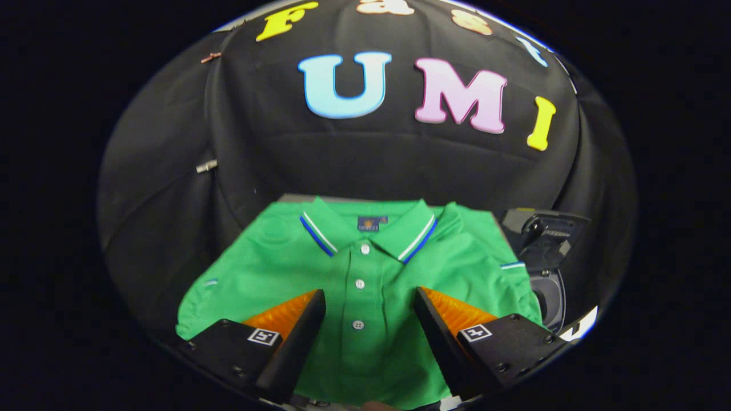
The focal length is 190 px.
[INFO] estimated depth of pixel [499, 123]: 53.0 centimeters
[INFO] sensor-to-pixel [275, 120] distance: 60.5 centimeters
[INFO] pixel [460, 275] z distance from camera: 16.0 centimeters
[INFO] closer to camera (pixel [446, 325] vs pixel [405, 153]): pixel [446, 325]
